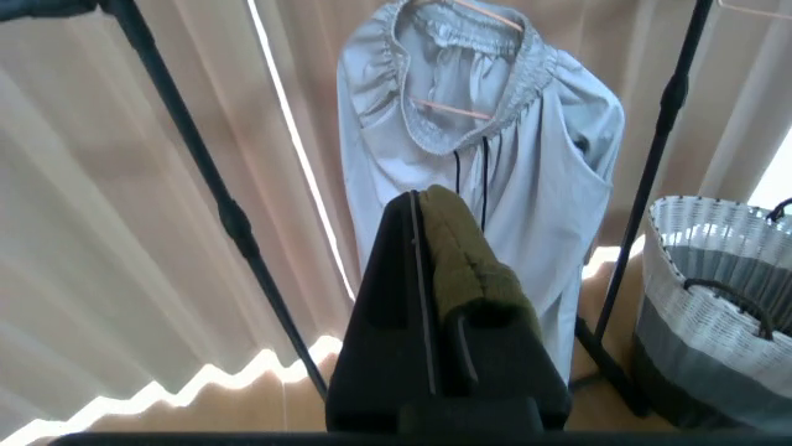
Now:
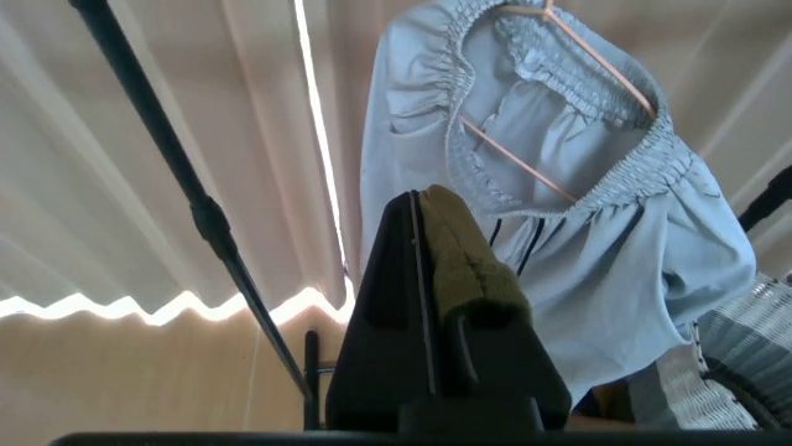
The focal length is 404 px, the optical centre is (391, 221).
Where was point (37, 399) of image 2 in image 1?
out of view
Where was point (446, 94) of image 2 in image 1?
[394, 81]
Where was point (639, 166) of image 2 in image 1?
[527, 65]
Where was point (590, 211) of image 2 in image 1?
[513, 117]
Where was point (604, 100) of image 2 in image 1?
[496, 40]
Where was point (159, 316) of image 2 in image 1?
[183, 395]
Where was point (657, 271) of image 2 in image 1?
[569, 136]
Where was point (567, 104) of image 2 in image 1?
[475, 53]
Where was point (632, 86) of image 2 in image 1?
[507, 20]
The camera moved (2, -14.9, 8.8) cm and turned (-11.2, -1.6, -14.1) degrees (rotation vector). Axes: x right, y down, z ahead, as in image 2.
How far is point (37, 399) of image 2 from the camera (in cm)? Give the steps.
Same point in image 1: out of view, so can't triangulate
Depth ≈ 109.1 cm
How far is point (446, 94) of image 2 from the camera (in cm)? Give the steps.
Same point in image 1: (394, 81)
Lens distortion: small
Corrected for the turn = (394, 81) rotated by (11.2, 1.6, 14.1) degrees = (454, -8)
Shift in y = -8 − 94 = -102 px
Pixels from centre = -8 − 221 = -229 px
Depth = (focal length × move down − pixels from centre × move ahead) / shift = (404 × (-14.9) − (-229) × 8.8) / (-102) = (-6019.6 − (-2015.2)) / (-102) = -4004.4 / (-102) = 39.3 cm
